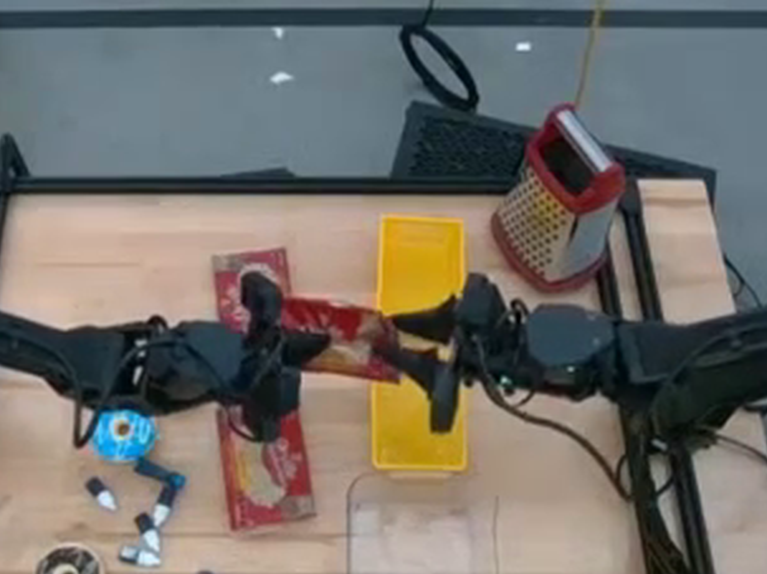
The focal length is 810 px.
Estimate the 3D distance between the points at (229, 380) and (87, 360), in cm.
14.0
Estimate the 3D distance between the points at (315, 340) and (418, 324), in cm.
11.0
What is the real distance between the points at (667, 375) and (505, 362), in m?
0.14
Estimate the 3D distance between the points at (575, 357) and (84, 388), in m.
0.43
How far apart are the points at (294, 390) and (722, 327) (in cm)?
39.6
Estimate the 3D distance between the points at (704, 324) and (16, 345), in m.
0.62
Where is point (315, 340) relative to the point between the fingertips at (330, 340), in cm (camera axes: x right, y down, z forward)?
-1.8, -0.1, -2.5
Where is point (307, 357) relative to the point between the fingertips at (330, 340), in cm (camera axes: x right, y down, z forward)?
-2.6, 1.8, -2.2
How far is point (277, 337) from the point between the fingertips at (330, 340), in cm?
8.2
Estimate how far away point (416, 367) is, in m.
0.80
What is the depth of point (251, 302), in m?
0.80
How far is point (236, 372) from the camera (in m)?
0.79
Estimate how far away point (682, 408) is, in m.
0.88
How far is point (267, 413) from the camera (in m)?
0.79
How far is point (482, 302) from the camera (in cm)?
74.1
